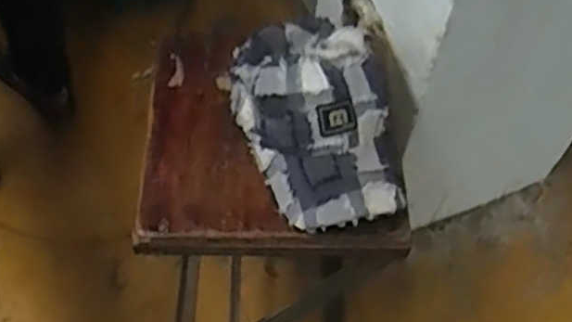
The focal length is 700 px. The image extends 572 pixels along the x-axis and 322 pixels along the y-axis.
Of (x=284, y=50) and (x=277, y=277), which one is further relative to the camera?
(x=277, y=277)

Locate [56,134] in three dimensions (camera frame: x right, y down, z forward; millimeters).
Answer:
(-456, -53, 1384)

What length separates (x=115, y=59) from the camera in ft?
4.66

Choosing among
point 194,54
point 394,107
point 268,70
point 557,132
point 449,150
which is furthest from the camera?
point 557,132

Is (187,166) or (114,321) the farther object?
(114,321)

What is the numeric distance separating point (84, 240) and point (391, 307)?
1.864ft

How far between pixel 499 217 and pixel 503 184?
71 mm

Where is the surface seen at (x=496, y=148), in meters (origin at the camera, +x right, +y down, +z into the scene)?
(0.353, -0.020, 1.169)

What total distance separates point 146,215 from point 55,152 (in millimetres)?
694

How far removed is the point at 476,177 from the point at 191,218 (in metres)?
0.66

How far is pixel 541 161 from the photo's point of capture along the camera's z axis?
130.7 centimetres

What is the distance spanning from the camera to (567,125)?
47.83 inches

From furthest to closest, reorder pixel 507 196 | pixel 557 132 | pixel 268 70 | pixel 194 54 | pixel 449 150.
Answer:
1. pixel 507 196
2. pixel 557 132
3. pixel 449 150
4. pixel 194 54
5. pixel 268 70

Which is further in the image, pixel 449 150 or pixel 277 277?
pixel 277 277

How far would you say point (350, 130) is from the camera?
2.400ft

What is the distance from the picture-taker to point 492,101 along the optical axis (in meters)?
1.04

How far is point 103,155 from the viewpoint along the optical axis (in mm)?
1355

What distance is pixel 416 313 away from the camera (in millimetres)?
1241

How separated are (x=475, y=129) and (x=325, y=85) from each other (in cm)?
44.4

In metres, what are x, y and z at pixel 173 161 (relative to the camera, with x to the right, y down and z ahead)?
(-0.126, 0.001, 0.787)

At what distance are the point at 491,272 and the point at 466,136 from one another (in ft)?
1.06

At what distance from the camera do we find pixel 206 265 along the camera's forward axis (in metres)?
1.23

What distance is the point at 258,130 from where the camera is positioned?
2.490ft
